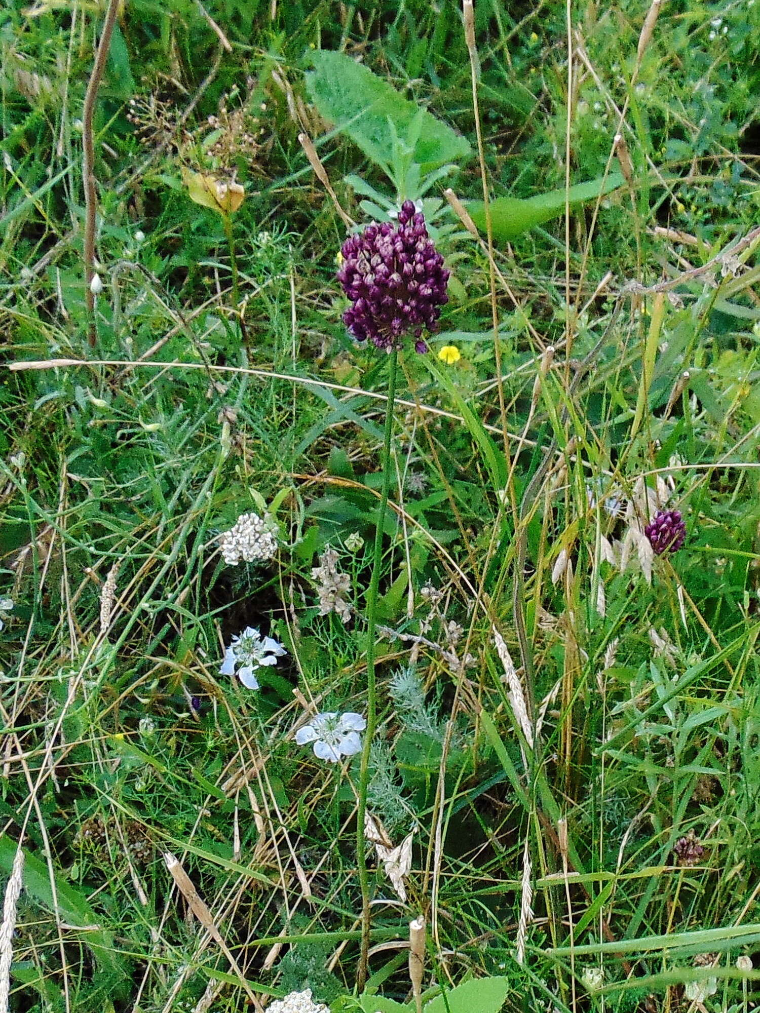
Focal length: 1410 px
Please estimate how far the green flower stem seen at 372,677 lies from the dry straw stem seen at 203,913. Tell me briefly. Roughly 4.4 inches.
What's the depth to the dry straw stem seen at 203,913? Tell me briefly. Looks like 19.9 inches.
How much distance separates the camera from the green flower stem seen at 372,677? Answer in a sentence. The green flower stem seen at 372,677 sits about 18.8 inches away.
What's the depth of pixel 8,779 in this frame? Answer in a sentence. The depth is 25.0 inches.
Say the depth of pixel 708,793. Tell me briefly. Roughly 22.9 inches.
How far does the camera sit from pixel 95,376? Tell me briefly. 28.8 inches, roughly.
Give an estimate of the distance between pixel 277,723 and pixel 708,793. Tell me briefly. Roughly 7.8 inches.
